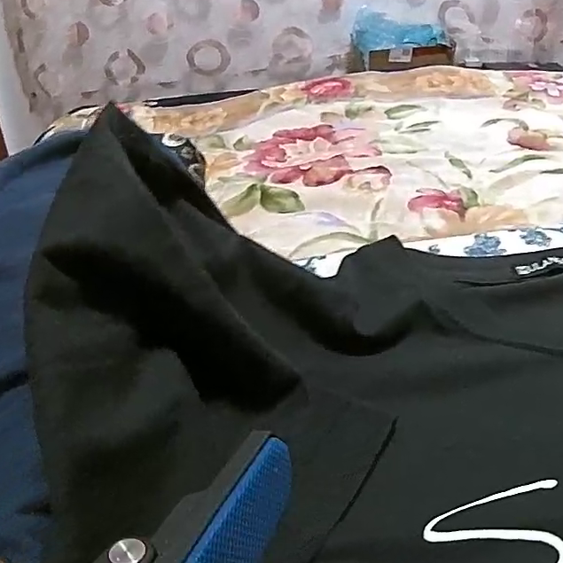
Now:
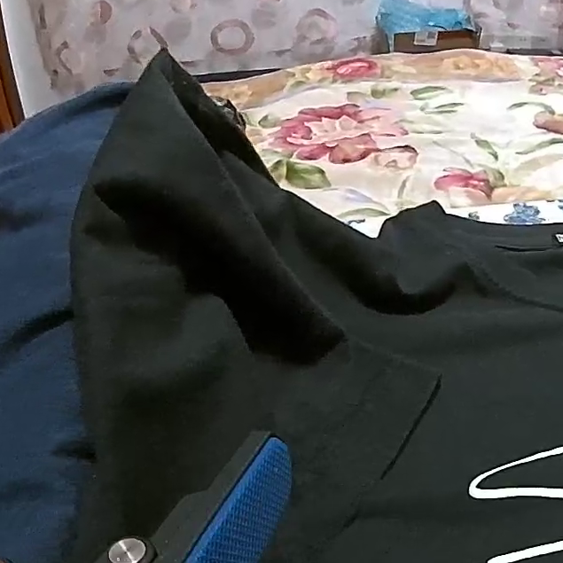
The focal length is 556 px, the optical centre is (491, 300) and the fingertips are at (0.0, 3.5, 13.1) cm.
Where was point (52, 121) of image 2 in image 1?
[11, 173]
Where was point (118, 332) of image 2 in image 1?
[72, 394]
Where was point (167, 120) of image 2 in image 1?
[113, 178]
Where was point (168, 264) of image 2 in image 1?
[120, 323]
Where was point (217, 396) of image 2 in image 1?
[172, 451]
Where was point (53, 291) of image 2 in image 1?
[11, 353]
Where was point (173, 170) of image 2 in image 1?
[120, 230]
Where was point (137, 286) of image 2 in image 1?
[89, 348]
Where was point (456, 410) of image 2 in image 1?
[411, 453]
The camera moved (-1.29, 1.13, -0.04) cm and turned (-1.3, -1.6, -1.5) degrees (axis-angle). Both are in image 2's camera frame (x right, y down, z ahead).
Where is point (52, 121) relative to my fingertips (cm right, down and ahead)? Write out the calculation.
Match in image 1: (11, 173)
Lens distortion: too large to triangulate
Depth by eye: about 16.5 cm
Right of the camera: about -17.9 cm
Down from the camera: about -7.3 cm
Offset = (right, down, depth) - fingertips = (-17.9, -7.3, 16.5) - (0.0, 3.5, 13.1) = (-17.9, -10.8, 3.4) cm
Between the fingers? no
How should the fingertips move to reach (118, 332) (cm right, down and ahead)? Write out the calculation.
Match in image 1: (72, 394)
Lens distortion: too large to triangulate
Depth by eye: about 11.6 cm
Right of the camera: about -9.3 cm
Down from the camera: about 0.8 cm
Offset = (right, down, depth) - fingertips = (-9.3, 0.8, 11.6) - (0.0, 3.5, 13.1) = (-9.3, -2.7, -1.5) cm
Between the fingers? no
